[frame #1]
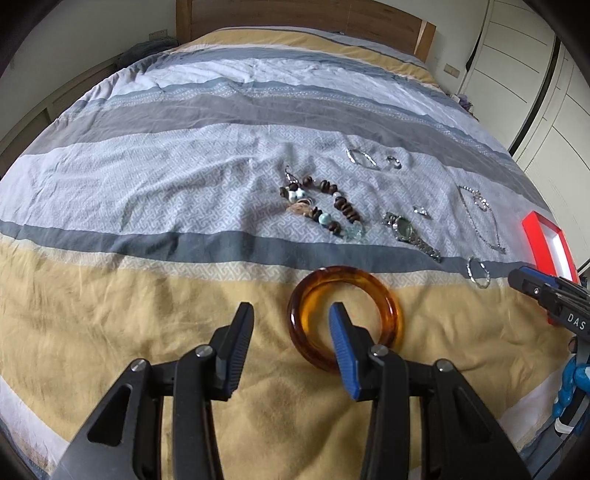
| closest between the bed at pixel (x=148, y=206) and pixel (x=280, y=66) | the bed at pixel (x=148, y=206) |
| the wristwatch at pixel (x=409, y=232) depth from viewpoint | 7.6 in |
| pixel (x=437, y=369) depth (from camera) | 2.4 in |
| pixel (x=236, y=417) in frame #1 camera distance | 4.0 in |
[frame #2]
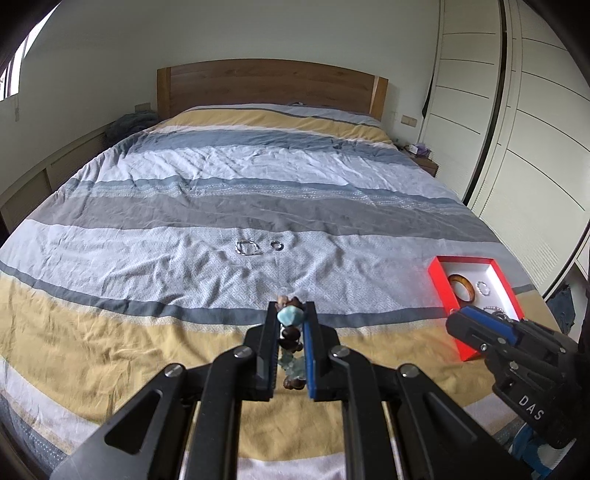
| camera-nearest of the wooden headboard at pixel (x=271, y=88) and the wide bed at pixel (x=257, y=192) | the wide bed |
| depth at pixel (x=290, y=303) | 4.4 in |
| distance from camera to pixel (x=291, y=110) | 50.7 in |
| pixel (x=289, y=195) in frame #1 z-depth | 7.7 in |
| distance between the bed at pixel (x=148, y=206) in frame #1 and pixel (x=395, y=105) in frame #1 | 22.0 in |
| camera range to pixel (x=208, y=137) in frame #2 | 37.5 in |
